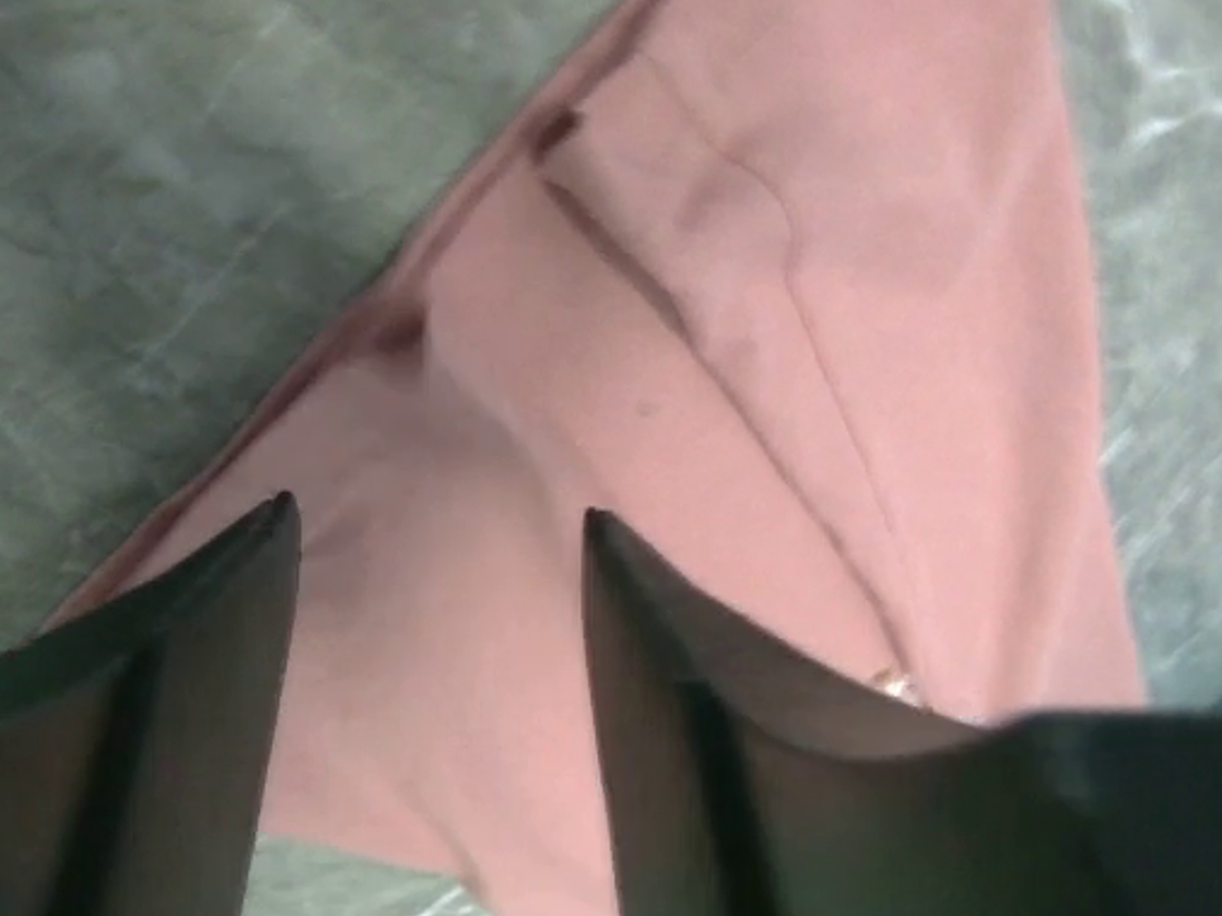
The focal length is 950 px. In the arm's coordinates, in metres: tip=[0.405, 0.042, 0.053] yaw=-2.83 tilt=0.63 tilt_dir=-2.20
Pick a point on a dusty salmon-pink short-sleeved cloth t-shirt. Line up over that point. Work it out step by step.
Dusty salmon-pink short-sleeved cloth t-shirt: pixel (755, 297)
Going straight down, the gripper lands at: (349, 424)
Gap right in the image ≈ 0.096 m
Gap up in the image ≈ 0.007 m
Image right, in the arm's axes = (cos(yaw), sin(yaw)) = (cos(-2.83), sin(-2.83)) = (-0.952, -0.307)
Image up, in the arm's axes = (-sin(yaw), cos(yaw)) = (0.307, -0.952)
Move = gap right * image right + gap up * image up = 0.096 * (-0.952, -0.307) + 0.007 * (0.307, -0.952) = (-0.089, -0.036) m
Goal = tip + move = (0.405, 0.042) + (-0.089, -0.036) = (0.316, 0.006) m
Length of the move = sqrt((-0.089)^2 + (-0.036)^2) = 0.096 m
Already lined up (within 0.02 m)? 0.096 >= 0.02, so no
